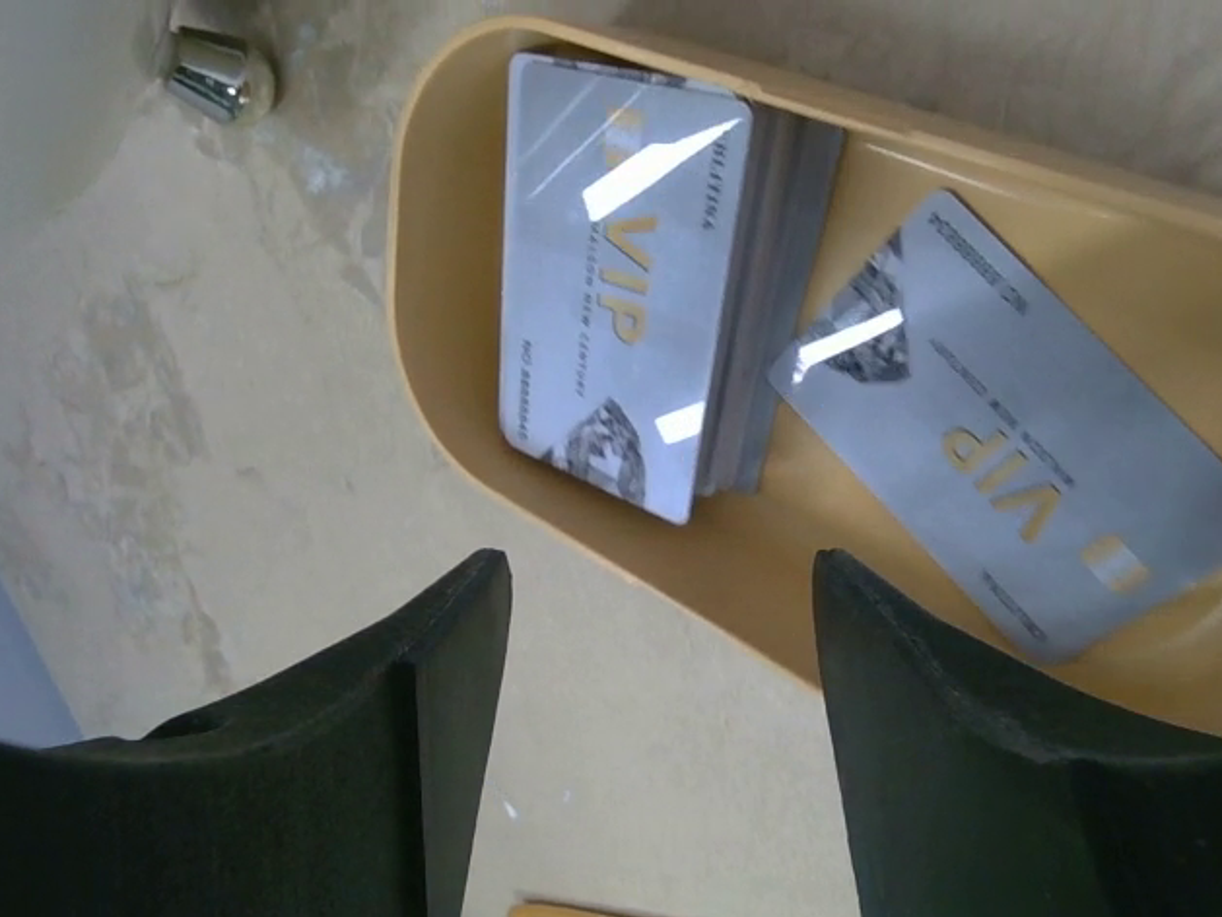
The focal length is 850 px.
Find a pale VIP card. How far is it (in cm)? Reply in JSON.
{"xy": [1055, 486], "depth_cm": 16.6}
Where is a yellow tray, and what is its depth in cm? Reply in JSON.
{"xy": [1221, 302], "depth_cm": 14.1}
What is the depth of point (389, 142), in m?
0.24
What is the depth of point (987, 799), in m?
0.07
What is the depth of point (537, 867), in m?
0.33
